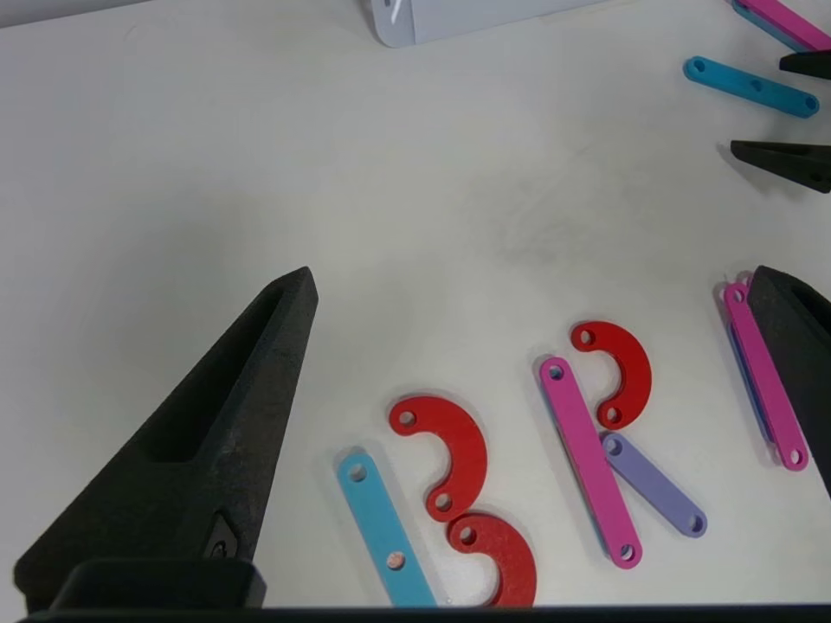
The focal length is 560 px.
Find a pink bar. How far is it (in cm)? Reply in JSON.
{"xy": [556, 377], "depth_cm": 34.0}
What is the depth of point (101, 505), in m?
0.068
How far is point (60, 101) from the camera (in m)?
0.311
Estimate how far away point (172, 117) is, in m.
0.324
